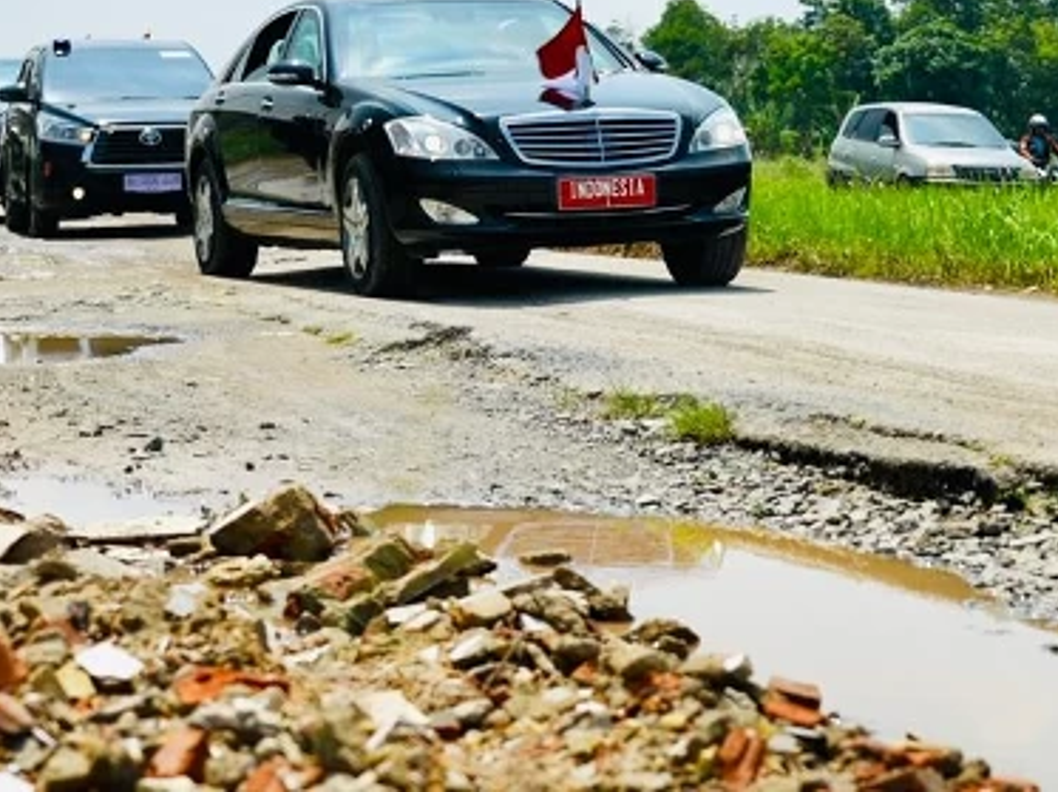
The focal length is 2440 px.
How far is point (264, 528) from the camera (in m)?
5.78
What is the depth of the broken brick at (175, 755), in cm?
384.4
